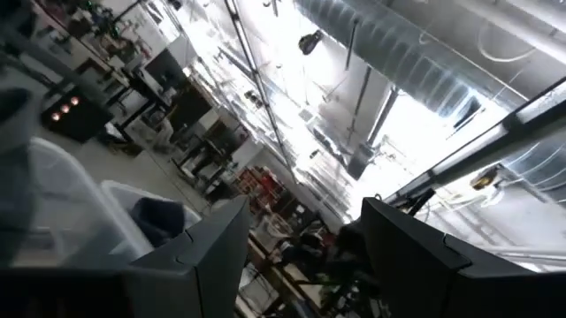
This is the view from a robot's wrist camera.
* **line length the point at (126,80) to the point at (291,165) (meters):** 3.26
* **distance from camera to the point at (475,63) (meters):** 2.22
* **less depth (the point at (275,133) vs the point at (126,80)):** point at (126,80)
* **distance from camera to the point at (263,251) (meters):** 1.81
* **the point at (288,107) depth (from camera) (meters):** 5.67
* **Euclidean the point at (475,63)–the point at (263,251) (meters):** 2.15
